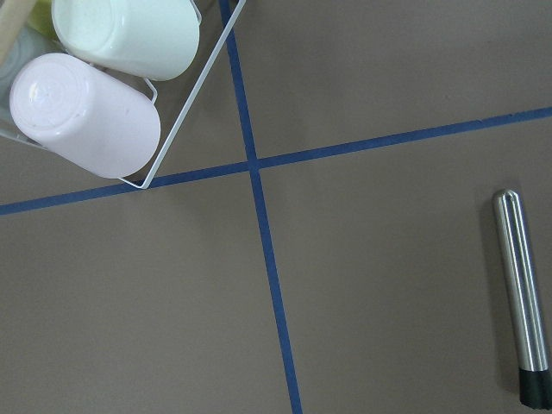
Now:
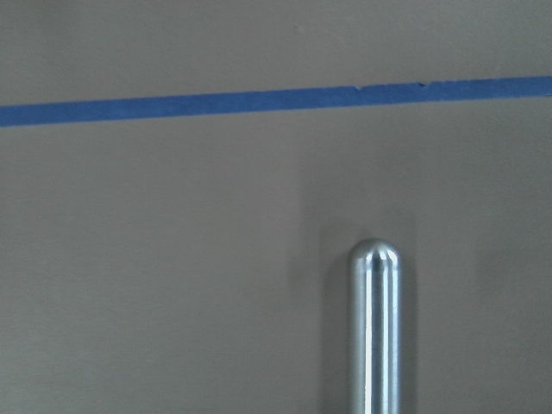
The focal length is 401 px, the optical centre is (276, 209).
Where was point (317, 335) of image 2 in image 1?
[481, 242]
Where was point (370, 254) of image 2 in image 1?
[504, 194]
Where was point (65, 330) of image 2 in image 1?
[356, 255]
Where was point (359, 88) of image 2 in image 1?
[481, 120]
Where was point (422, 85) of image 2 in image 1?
[511, 115]
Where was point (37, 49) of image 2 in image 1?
[329, 123]
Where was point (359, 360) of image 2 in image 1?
[506, 249]
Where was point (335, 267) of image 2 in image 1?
[484, 207]
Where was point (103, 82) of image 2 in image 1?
[362, 134]
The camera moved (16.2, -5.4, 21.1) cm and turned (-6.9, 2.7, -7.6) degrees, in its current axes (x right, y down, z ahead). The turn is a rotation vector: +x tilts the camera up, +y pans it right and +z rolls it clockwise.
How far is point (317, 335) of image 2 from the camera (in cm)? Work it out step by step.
Same point in image 1: (481, 242)
Lens distortion: small
With the camera's turn undone = (481, 242) rotated by (6.9, -2.7, 7.6) degrees = (454, 218)
Shift in x = 454 - 317 = 137 px
Pixels from centre = 454 - 276 = 178 px
Depth = (focal length * move right - pixels from centre * move ahead) / shift = (401 * 16.2 - 178 * 21.1) / 137 = (6496.2 - 3755.8) / 137 = 2740.4 / 137 = 20.0 cm
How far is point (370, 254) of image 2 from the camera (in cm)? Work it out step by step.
Same point in image 1: (504, 194)
Lens distortion: small
With the camera's turn undone = (504, 194) rotated by (6.9, -2.7, 7.6) degrees = (484, 175)
Shift in x = 484 - 370 = 114 px
Pixels from centre = 484 - 276 = 208 px
Depth = (focal length * move right - pixels from centre * move ahead) / shift = (401 * 16.2 - 208 * 21.1) / 114 = (6496.2 - 4388.8) / 114 = 2107.4 / 114 = 18.5 cm
